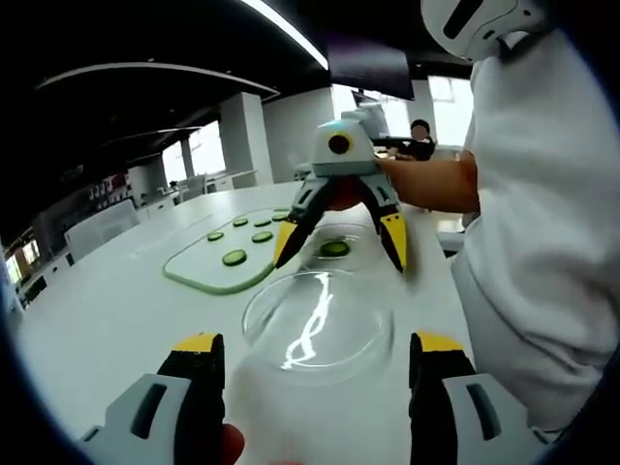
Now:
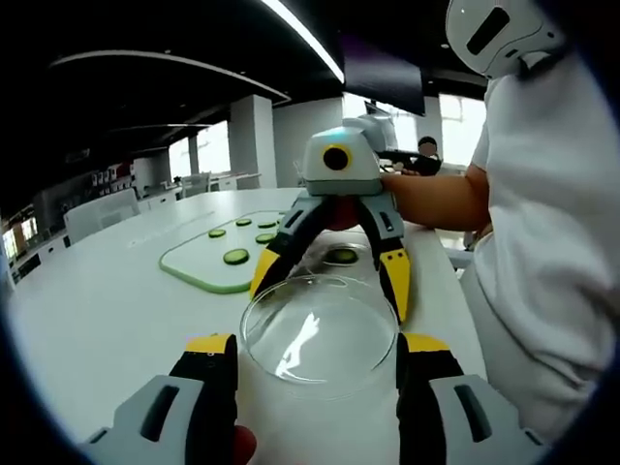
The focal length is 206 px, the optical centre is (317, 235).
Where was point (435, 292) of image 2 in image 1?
[426, 278]
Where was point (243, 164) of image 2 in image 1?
[237, 162]
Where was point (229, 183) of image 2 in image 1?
[225, 183]
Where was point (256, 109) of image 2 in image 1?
[245, 107]
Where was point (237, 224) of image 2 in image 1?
[234, 225]
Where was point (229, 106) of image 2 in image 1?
[218, 106]
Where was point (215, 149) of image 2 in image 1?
[208, 150]
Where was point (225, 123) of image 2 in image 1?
[216, 123]
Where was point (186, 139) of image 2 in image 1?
[178, 143]
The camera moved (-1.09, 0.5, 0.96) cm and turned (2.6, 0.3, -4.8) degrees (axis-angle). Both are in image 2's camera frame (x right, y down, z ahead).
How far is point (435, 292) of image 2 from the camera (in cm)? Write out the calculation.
Match in image 1: (426, 278)
Lens distortion: too large to triangulate
Depth ~ 16.7 cm
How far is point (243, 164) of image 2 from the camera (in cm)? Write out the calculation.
Match in image 1: (237, 162)
Lens distortion: too large to triangulate
Depth ~ 424.5 cm
